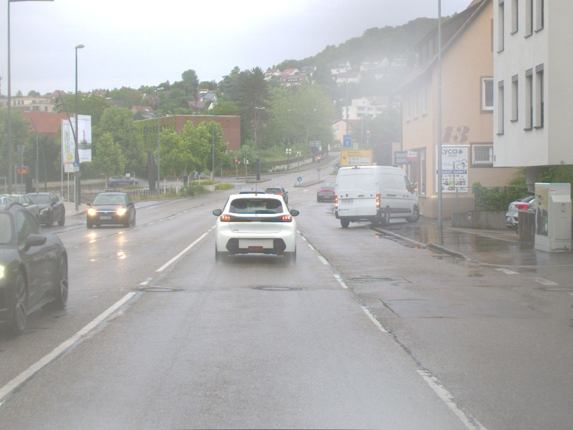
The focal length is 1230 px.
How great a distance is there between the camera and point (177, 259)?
1010 inches

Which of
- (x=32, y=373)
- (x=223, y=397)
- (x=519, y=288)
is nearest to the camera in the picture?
(x=223, y=397)

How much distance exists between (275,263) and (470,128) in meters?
34.2

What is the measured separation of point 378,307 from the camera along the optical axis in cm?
1618

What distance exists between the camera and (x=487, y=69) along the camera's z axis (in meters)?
57.3

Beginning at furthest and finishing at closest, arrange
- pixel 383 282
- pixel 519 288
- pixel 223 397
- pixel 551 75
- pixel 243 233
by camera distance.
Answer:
pixel 551 75, pixel 243 233, pixel 383 282, pixel 519 288, pixel 223 397

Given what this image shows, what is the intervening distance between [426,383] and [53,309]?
693 cm

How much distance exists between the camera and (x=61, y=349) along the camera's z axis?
11712mm

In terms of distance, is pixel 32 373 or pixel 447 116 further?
pixel 447 116

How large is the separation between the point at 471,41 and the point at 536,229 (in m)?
25.7

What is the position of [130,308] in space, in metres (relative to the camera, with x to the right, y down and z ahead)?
(-2.00, 1.19, 15.70)

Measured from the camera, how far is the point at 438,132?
5884 cm

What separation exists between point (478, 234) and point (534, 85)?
1996cm

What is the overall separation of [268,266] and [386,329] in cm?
1108

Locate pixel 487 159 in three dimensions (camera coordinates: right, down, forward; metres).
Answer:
(9.37, -2.56, 57.46)

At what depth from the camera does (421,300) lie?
1692 centimetres

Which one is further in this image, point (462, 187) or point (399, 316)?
point (462, 187)

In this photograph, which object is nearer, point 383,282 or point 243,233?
point 383,282

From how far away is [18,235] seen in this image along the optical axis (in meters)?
12.7

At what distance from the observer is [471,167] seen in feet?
188

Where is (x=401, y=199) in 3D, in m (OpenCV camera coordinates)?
(4.78, -0.66, 51.15)

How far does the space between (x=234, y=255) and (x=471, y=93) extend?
34832 mm

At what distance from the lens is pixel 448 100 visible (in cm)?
5734
